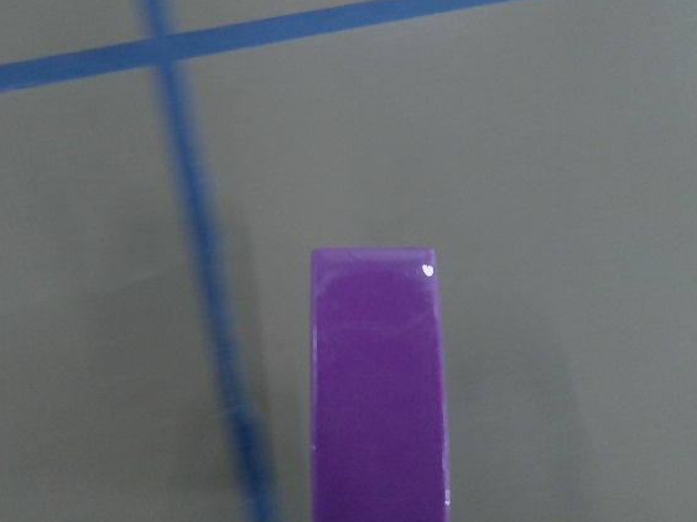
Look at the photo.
### how far away is the surface at (503, 413) from the surface at (396, 67)
The surface at (396, 67) and the surface at (503, 413) sit about 0.149 meters from each other.

### how far away is the surface at (526, 1) from the surface at (46, 302)
The distance from the surface at (46, 302) to the surface at (526, 1) is 0.231 meters.

### How far does the camera sit from the surface at (526, 1)?
The picture puts the surface at (526, 1) at a depth of 0.254 meters.

